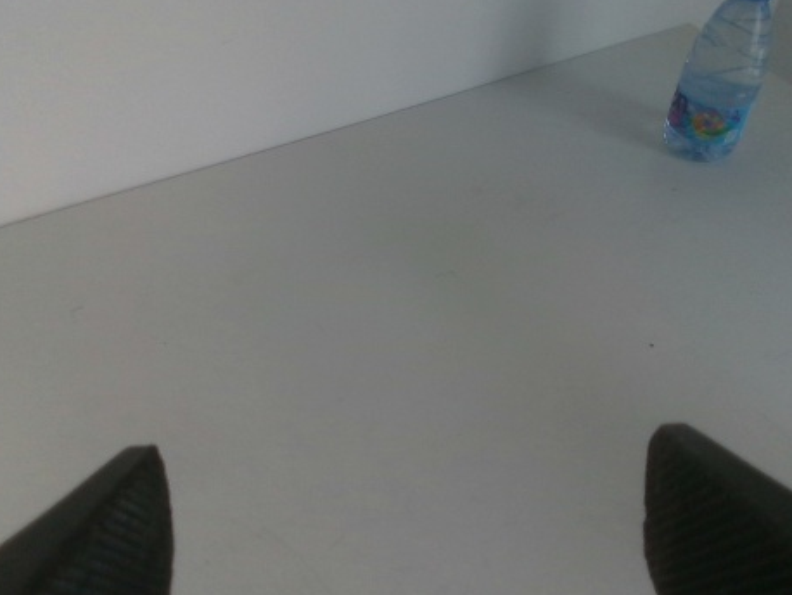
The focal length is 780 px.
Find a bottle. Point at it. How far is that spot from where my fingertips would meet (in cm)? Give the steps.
Where the fingertips would meet: pixel (416, 495), depth ≈ 11.9 cm
Bottle: pixel (727, 59), depth ≈ 63.6 cm
Ahead = object depth - fingertip depth = 63.6 - 11.9 = 51.7 cm
Right of the fingertips ≈ 26.8 cm
Down from the fingertips ≈ -21.8 cm
Distance = sqrt(ahead^2 + right^2 + down^2) = sqrt(51.7^2 + 26.8^2 + (-21.8)^2) = 62.2 cm
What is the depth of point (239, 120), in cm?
67.2
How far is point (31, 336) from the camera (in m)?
0.552
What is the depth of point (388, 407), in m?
0.513
